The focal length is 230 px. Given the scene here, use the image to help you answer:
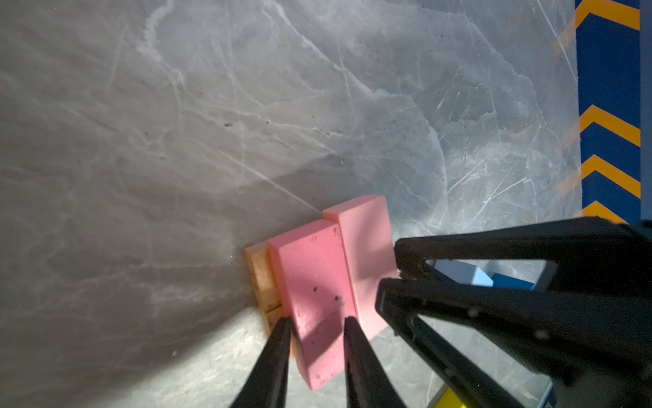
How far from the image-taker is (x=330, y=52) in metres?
0.13

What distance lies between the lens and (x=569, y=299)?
6.3 centimetres

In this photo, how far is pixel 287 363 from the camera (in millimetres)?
83

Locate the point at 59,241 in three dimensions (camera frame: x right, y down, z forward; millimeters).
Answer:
(-87, 13, 77)

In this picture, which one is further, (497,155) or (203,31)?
(497,155)

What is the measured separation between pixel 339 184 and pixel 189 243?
0.262 ft

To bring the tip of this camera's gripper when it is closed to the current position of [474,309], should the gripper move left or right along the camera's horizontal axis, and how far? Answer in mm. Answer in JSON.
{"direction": "right", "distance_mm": 49}

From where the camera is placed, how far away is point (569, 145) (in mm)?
339

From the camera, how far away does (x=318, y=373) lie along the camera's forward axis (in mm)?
95

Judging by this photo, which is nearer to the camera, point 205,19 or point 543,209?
point 205,19

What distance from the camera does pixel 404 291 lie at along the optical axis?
3.27 inches

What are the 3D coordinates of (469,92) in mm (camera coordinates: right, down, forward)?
(132, -87, 199)

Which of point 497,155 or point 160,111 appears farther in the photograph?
point 497,155

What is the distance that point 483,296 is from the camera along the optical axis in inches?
2.76

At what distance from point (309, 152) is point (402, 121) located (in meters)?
0.08

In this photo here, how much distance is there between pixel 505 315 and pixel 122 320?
0.424 feet

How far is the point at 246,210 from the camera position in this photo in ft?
0.35

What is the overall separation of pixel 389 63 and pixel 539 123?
0.850ft

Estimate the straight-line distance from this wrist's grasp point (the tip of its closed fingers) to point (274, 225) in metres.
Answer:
0.05

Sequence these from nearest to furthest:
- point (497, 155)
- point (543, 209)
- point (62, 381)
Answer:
point (62, 381), point (497, 155), point (543, 209)

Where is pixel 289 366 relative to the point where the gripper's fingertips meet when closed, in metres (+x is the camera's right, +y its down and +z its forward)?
(-0.014, 0.032, 0.027)

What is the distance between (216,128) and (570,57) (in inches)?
19.49

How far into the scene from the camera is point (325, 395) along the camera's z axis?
0.439 feet

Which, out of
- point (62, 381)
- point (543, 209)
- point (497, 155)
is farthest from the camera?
point (543, 209)

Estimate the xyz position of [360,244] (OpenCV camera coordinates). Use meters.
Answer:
(0.019, 0.019, 0.104)

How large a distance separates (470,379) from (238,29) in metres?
0.16

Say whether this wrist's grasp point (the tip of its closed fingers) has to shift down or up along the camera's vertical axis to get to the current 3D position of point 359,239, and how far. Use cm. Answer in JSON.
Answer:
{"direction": "up", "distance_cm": 3.4}
